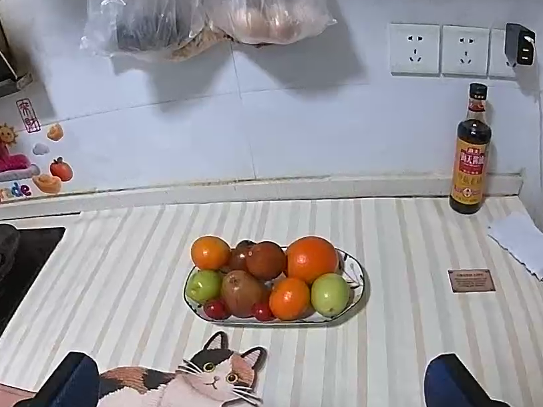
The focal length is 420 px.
**Question:** In a swap of the sauce bottle located at (472,135) and the orange located at (309,258), is the orange located at (309,258)'s trip across the image toward the left or right?
**Answer:** right

**Question:** Always grabbing the leftmost remaining item in view, which of the orange located at (309,258) or the sauce bottle located at (472,135) gets picked second?
**Answer:** the sauce bottle

